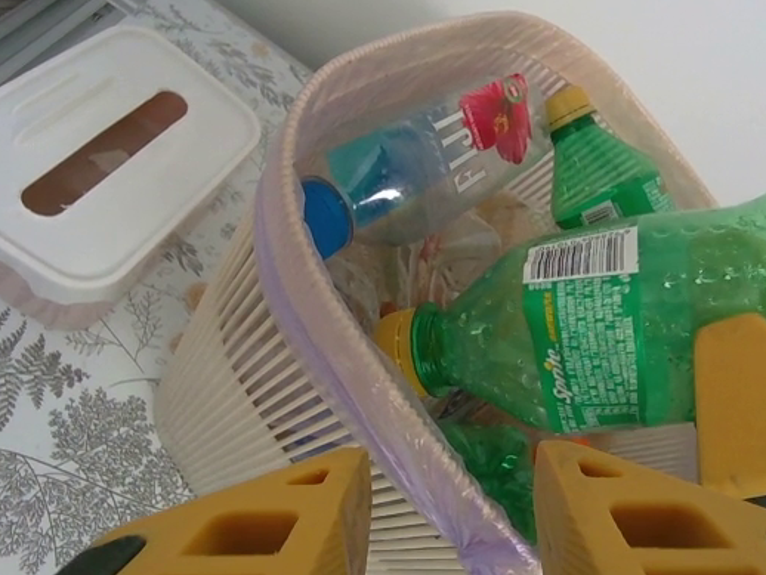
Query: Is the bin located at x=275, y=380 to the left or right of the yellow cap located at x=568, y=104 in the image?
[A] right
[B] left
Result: [B] left
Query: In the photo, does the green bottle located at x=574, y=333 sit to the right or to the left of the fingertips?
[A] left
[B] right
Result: [B] right
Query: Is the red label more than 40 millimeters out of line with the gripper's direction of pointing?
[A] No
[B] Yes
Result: [A] No
